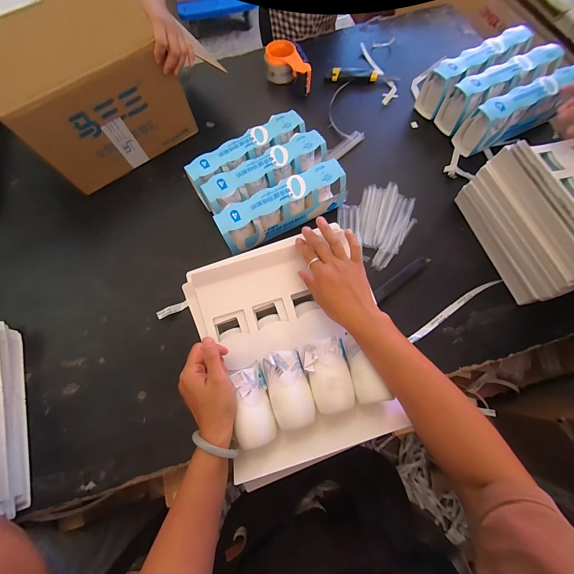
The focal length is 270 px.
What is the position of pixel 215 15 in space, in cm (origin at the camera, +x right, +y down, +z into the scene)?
(-47.5, -180.3, 178.9)

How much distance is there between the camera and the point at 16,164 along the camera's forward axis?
26.36 inches

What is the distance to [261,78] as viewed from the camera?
2.417 ft

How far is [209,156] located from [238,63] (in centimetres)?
35.2

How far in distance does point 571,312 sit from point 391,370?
2.431 ft

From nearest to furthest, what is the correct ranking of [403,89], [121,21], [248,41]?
[121,21] → [403,89] → [248,41]

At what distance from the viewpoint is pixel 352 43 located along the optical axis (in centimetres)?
76.5

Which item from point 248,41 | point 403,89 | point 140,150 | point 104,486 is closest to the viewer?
point 104,486

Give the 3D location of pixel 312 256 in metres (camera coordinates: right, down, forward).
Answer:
(0.037, -0.044, 0.391)

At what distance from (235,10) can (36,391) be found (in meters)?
2.440

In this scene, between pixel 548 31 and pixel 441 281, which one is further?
pixel 548 31

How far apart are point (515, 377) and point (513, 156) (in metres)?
0.469

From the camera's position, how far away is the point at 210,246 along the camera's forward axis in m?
0.617

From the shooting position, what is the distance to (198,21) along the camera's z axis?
5.878 ft

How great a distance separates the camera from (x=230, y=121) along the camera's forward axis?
2.414 ft

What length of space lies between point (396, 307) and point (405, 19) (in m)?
0.871

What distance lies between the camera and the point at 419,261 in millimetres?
551

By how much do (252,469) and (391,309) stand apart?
37.5 cm

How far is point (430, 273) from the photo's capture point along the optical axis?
1.843 ft

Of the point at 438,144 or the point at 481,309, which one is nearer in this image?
the point at 481,309

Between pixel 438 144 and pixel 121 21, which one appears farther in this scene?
pixel 438 144

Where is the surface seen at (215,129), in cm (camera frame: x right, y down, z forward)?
(-19.3, -42.3, 72.3)

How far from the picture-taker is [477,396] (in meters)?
0.597
